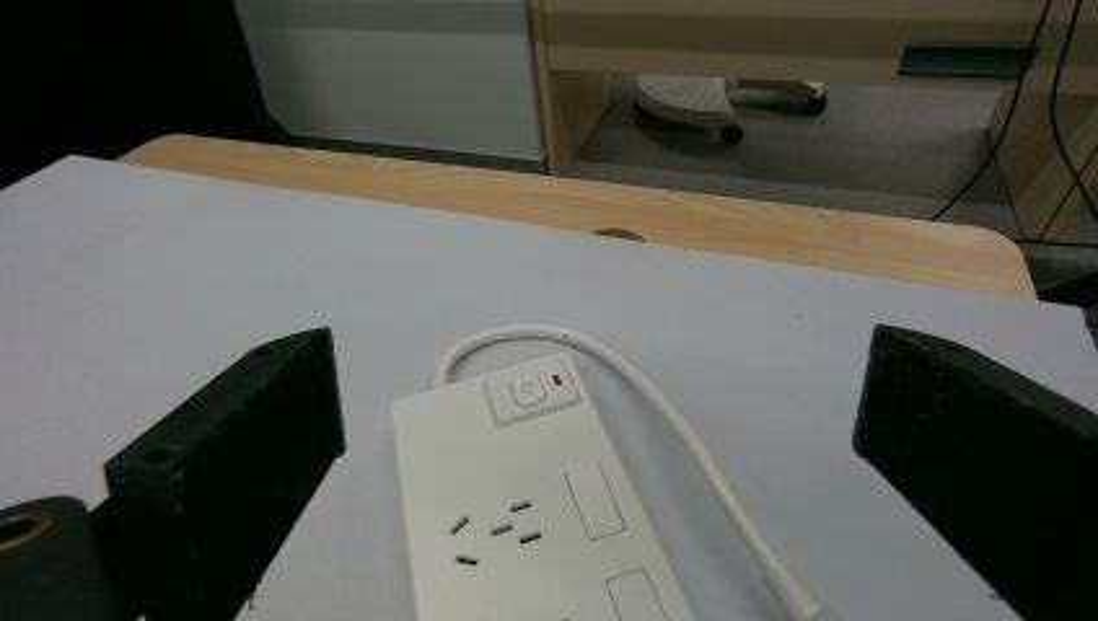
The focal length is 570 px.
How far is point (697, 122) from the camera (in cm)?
166.5
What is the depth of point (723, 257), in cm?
34.2
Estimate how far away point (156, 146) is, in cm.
59.2
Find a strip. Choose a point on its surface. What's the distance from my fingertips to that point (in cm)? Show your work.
Where the fingertips would meet: pixel (592, 342), depth ≈ 11.2 cm
Strip: pixel (532, 516), depth ≈ 20.6 cm
Forward = object depth − fingertip depth = 20.6 − 11.2 = 9.4 cm
Right of the fingertips ≈ -1.5 cm
Down from the fingertips ≈ 6.9 cm
Total distance = √(forward² + right² + down²) = √(9.4² + (-1.5)² + 6.9²) = 11.8 cm
